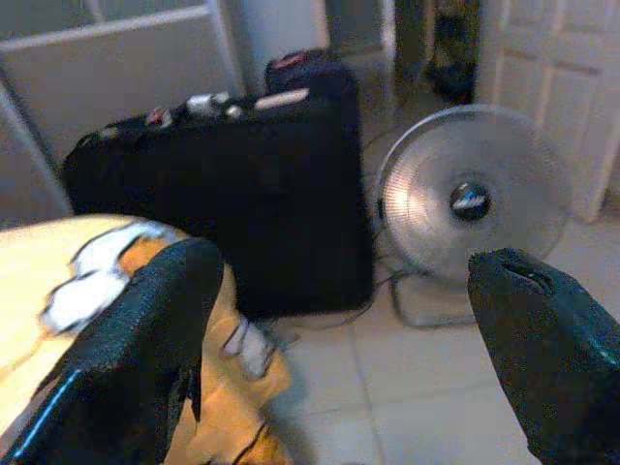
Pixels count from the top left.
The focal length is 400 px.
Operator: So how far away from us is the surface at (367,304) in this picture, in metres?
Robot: 1.084
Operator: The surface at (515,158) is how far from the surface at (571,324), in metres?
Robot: 0.920
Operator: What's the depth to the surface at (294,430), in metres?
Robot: 0.836
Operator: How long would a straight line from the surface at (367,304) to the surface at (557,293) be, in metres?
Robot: 1.035
